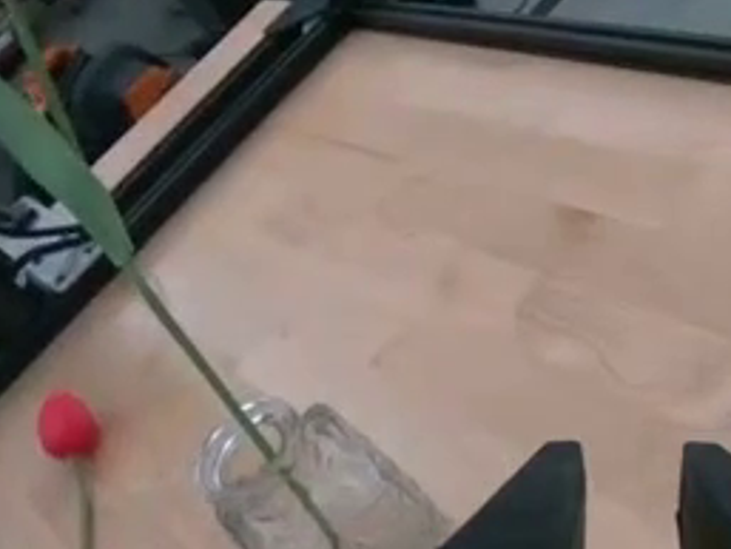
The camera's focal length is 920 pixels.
Estimate the camera's range to the spot at (291, 106). In millimetres, please.
797 millimeters
What depth would a depth sensor at the camera report for the spot at (368, 248)? In millimetres, please.
612 millimeters
How far off is the spot at (285, 200) from whoever took this picture? In millimetres, please.
707 millimeters
I want the one farther from the camera, the spot at (254, 197) or the spot at (442, 246).
the spot at (254, 197)
What is the Euclidean distance between the spot at (442, 246) and the spot at (291, 106)? In millimetres, please.
275 millimeters
Depth reading at the spot at (38, 479)? In millimetres, please.
650 millimeters
What distance separates the spot at (288, 317) from the camera? In millimetres, please.
612 millimeters
